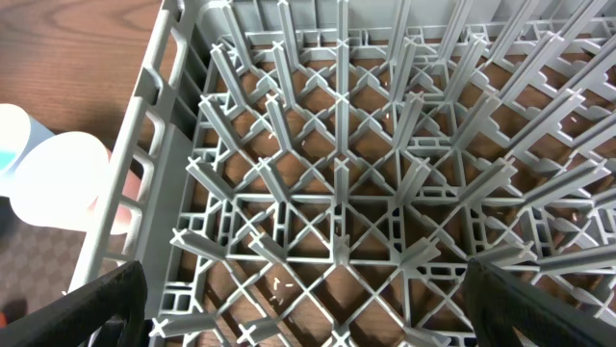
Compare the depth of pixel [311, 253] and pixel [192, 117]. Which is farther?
pixel [192, 117]
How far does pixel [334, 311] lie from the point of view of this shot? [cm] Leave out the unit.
25.1
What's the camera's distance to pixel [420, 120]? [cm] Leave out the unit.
29.3
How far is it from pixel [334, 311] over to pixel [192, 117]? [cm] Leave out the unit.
23.0
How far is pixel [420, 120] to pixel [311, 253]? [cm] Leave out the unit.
15.8
